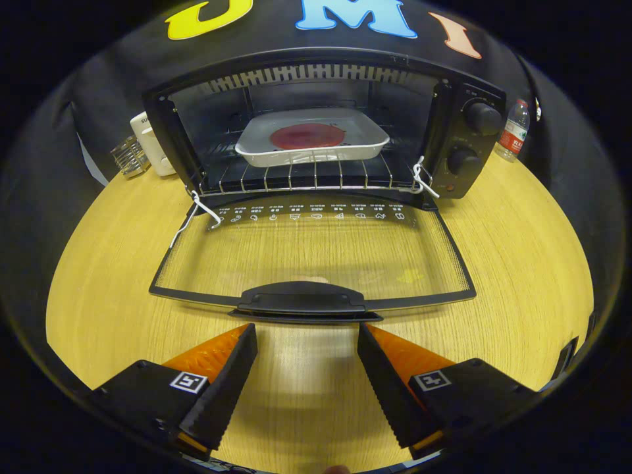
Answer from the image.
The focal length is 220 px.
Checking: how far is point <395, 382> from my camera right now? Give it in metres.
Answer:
0.068 metres from the camera.
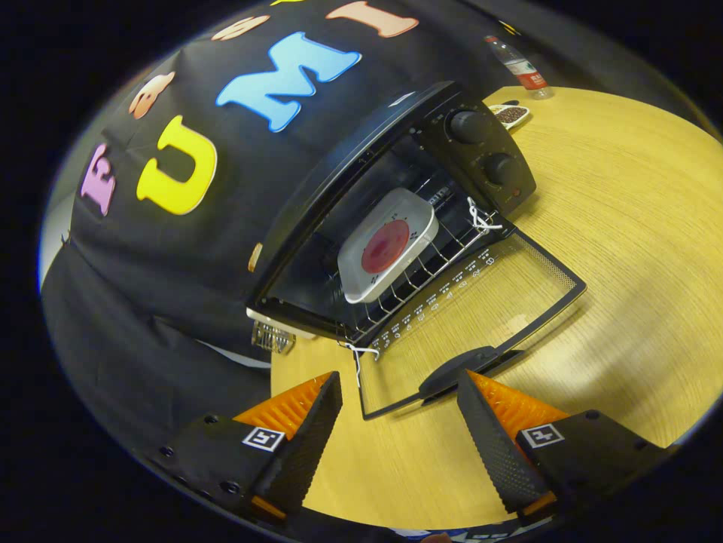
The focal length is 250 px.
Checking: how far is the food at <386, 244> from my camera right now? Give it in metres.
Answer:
0.298 metres from the camera.
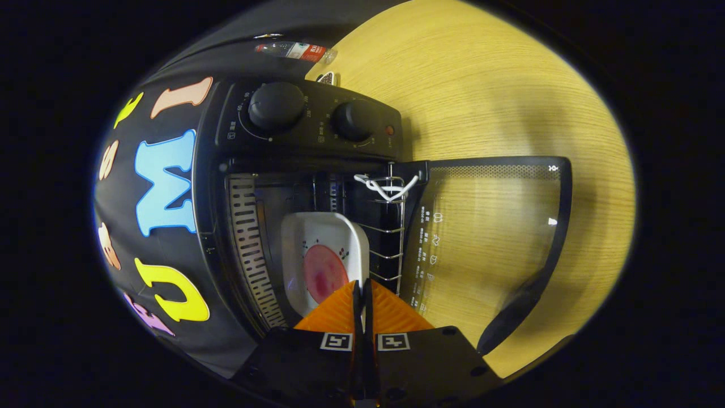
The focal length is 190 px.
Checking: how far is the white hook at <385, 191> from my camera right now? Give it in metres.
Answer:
0.140 metres from the camera.
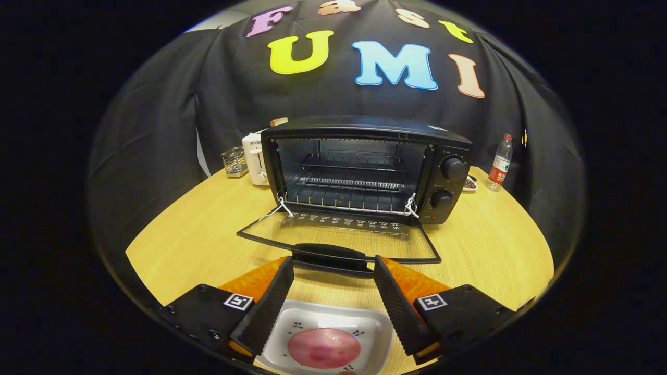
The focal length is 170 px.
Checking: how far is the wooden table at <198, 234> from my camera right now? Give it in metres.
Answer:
0.282 metres from the camera.
